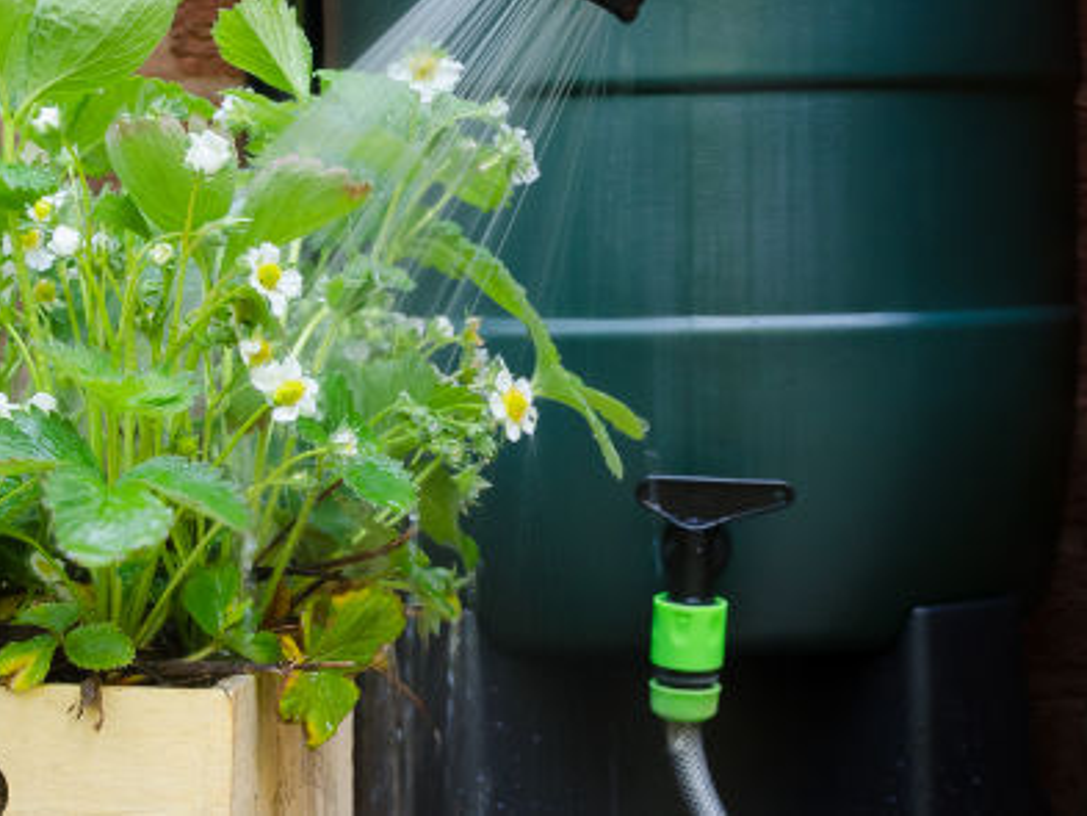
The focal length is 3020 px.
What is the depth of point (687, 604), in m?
1.201
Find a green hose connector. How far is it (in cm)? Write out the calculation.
Pixel: (687, 656)
Edge pixels: (681, 720), (690, 604)
Apparent span = √((690 − 681)² + (720 − 604)²) = 116 px
Physical span ≈ 4.6 cm
Depth = focal length × physical span ÷ apparent span = 3020 × 4.6 ÷ 116 = 119.8 cm
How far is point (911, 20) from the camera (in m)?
1.259
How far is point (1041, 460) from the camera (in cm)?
130.5
